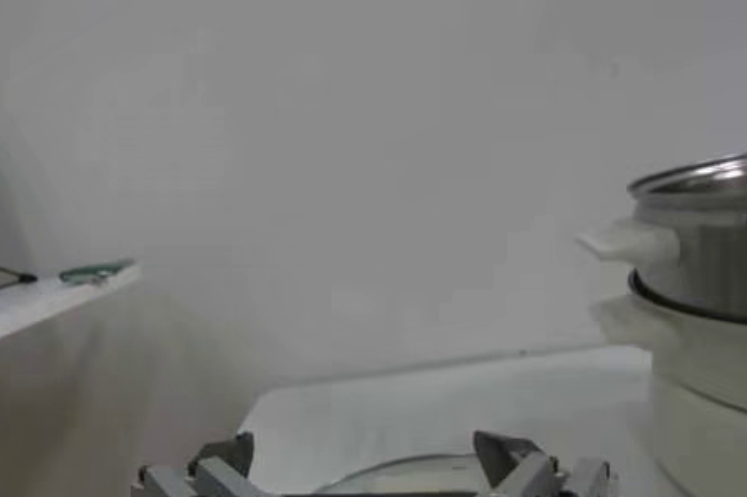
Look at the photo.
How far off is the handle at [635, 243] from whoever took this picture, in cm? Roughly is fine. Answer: 35 centimetres
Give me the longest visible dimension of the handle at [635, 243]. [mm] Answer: 66 millimetres
